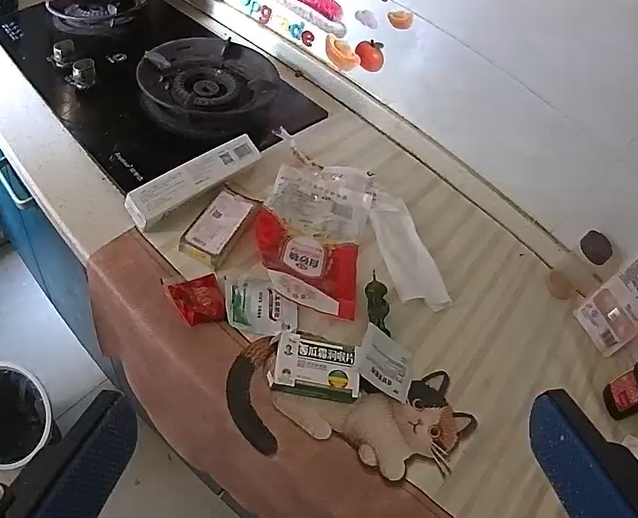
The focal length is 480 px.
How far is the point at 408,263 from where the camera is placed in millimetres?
676

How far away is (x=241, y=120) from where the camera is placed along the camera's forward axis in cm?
74.8

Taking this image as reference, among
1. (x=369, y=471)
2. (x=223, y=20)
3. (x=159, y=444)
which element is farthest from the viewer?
(x=159, y=444)

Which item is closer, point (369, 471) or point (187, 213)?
point (369, 471)

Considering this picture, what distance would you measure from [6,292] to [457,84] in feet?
4.499

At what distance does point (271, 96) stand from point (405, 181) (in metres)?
0.271

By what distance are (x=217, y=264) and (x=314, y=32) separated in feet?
1.759

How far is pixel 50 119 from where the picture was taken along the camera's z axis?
0.663 m

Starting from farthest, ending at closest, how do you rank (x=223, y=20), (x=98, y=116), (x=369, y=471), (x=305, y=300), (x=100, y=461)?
(x=223, y=20) → (x=98, y=116) → (x=305, y=300) → (x=369, y=471) → (x=100, y=461)

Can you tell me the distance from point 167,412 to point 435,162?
0.616 meters

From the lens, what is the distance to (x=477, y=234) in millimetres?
766

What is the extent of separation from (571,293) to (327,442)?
0.514 meters

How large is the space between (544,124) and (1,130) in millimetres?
877

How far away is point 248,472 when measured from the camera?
0.537 m

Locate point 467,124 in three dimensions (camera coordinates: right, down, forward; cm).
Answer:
(25.3, -22.9, 75.0)

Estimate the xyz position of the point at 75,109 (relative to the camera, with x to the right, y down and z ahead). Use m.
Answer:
(-0.413, -0.251, 0.689)

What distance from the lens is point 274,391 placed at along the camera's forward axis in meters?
0.519

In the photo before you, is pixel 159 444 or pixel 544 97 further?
pixel 159 444

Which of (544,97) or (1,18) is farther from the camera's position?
(1,18)

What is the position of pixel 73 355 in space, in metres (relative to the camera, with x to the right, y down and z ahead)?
(-0.704, 0.278, 1.199)

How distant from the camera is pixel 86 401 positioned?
1.142 metres

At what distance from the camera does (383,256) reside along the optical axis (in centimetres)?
67.7

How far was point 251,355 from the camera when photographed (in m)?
0.538
